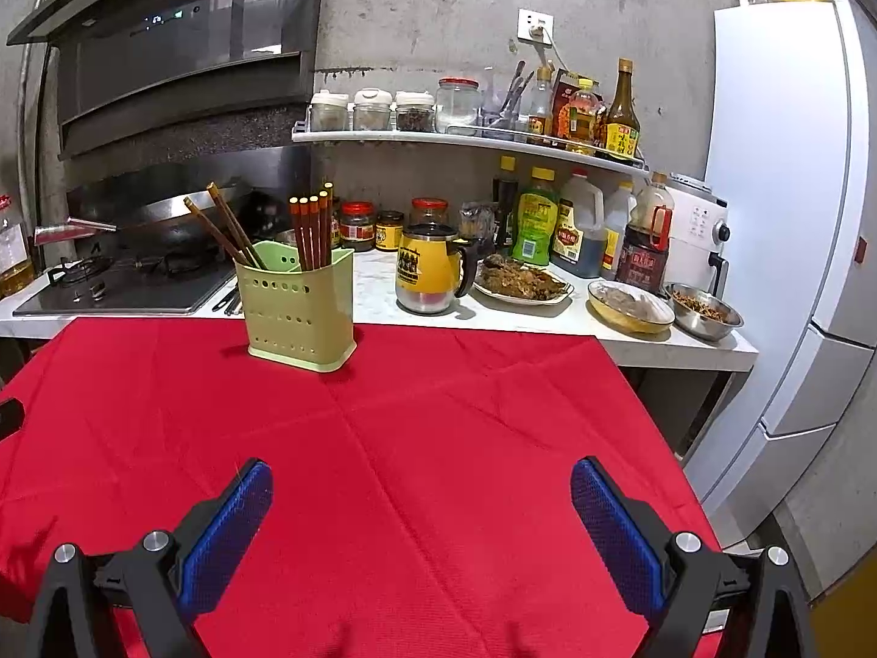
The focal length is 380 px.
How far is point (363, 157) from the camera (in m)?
0.80
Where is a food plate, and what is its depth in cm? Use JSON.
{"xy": [569, 288], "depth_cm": 67.5}
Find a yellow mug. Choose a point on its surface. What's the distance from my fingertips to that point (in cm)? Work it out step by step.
Where the fingertips would meet: pixel (422, 460), depth: about 12.9 cm
Yellow mug: pixel (430, 279), depth: about 55.9 cm
Forward = object depth - fingertip depth = 55.9 - 12.9 = 43.0 cm
Right of the fingertips: about 1.6 cm
Down from the fingertips: about -15.2 cm
Distance = sqrt(forward^2 + right^2 + down^2) = sqrt(43.0^2 + 1.6^2 + (-15.2)^2) = 45.6 cm
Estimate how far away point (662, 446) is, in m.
0.36
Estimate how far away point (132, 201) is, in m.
0.80
